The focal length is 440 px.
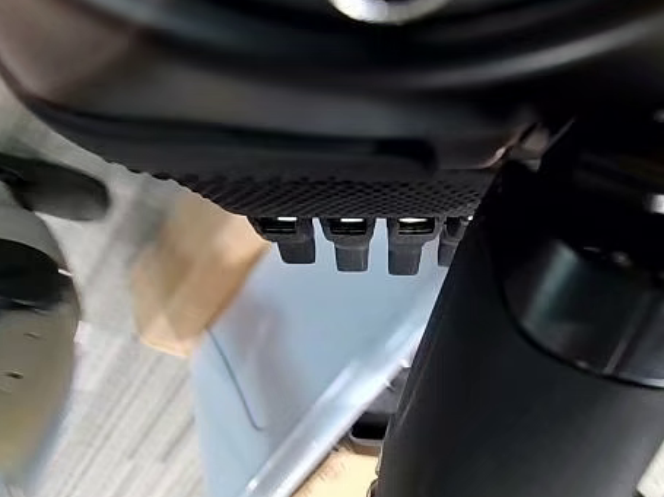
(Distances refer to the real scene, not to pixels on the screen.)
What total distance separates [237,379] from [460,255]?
460mm

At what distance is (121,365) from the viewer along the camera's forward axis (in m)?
0.77

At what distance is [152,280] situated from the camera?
621 mm

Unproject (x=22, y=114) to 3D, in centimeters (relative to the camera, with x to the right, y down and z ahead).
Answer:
(-36.4, -15.4, 59.3)

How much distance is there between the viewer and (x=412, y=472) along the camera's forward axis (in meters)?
0.06

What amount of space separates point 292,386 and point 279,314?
10.2 cm

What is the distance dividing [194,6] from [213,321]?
57.6cm

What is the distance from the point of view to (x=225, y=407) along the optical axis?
18.39 inches

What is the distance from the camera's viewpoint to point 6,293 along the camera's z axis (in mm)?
348

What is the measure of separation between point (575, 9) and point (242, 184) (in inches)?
2.30

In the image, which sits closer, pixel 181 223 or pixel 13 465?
pixel 13 465

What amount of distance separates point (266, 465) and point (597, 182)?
37.4cm

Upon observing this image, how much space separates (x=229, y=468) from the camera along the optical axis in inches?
15.86

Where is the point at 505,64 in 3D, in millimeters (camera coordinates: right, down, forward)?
(17, -18, 45)

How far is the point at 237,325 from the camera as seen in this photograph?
539 mm

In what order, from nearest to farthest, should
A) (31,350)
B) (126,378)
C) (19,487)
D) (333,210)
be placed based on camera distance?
(333,210)
(19,487)
(31,350)
(126,378)

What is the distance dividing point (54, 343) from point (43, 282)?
76 millimetres

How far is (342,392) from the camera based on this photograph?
33.5 centimetres

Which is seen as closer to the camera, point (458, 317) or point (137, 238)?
point (458, 317)

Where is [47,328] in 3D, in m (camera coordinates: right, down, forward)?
(-0.201, 0.059, 0.334)

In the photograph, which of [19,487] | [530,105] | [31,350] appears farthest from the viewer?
[31,350]

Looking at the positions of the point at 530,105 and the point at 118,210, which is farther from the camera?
the point at 118,210

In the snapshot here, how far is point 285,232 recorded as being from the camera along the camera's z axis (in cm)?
14.8
